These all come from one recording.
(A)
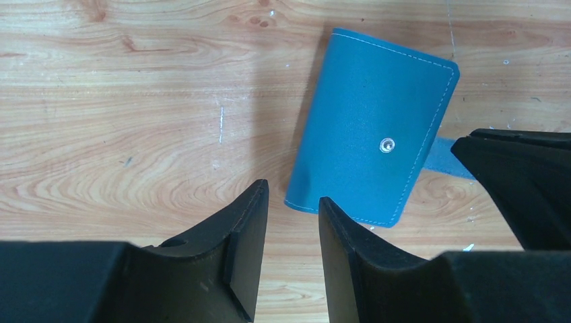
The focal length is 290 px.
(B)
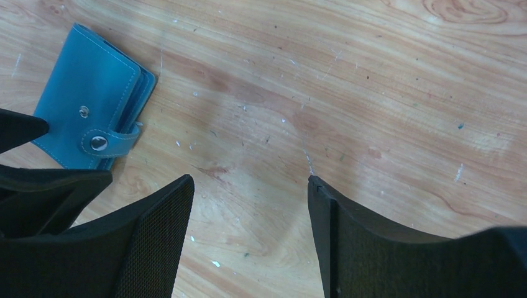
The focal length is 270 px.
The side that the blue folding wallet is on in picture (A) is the right.
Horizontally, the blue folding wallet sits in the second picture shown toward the left.
